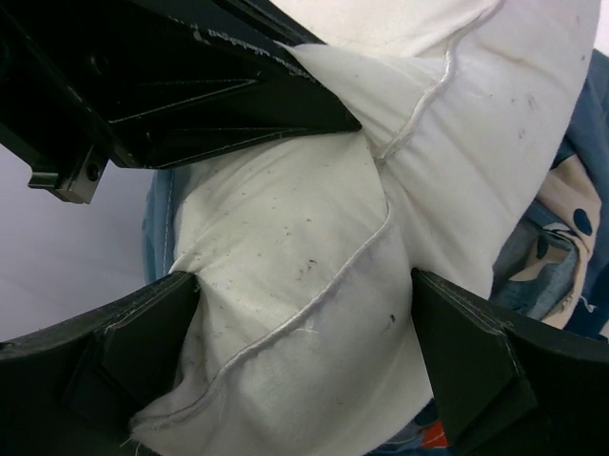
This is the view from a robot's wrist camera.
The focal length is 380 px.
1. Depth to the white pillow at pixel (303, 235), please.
About 12.5 centimeters
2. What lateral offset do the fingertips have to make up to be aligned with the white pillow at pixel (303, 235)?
0.3 centimeters right
